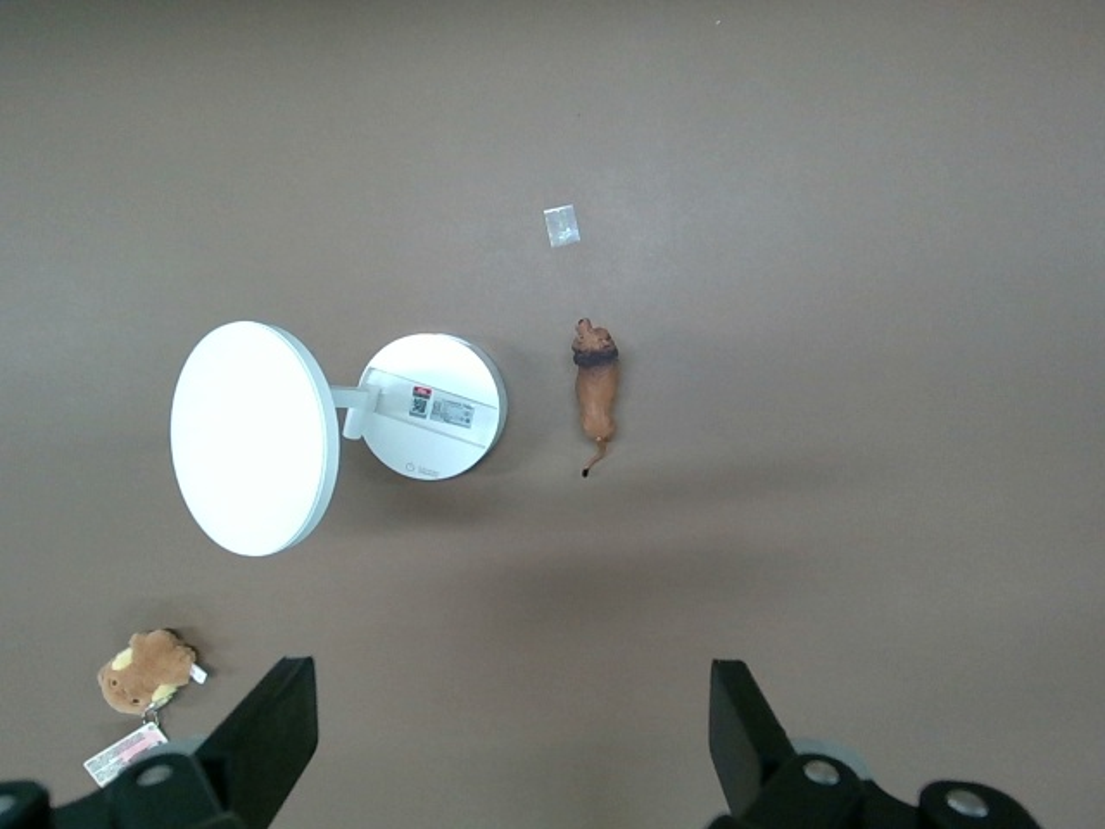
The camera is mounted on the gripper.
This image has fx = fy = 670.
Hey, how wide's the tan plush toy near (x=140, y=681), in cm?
Approx. 5.8 centimetres.
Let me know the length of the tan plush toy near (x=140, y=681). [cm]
Approx. 8.2 centimetres.
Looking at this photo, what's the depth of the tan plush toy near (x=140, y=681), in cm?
Approx. 58.5 centimetres.
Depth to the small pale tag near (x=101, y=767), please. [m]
Approx. 0.628 metres.
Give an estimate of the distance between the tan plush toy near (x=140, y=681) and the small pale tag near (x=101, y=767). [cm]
Approx. 12.5 centimetres.
